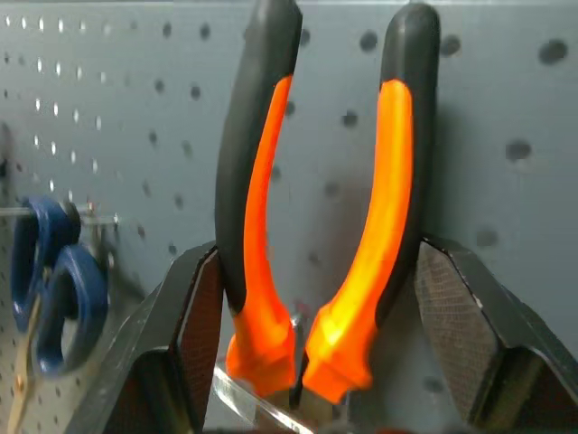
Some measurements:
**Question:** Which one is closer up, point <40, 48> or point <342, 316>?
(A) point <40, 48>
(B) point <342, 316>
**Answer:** B

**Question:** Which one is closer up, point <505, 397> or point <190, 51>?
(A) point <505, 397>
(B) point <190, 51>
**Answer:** A

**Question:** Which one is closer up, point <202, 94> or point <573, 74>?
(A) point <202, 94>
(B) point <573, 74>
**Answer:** B

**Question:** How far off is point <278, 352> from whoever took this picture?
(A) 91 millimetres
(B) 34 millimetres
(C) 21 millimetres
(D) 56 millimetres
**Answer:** A

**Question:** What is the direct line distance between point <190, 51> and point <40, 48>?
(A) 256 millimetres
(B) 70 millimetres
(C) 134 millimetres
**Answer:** C

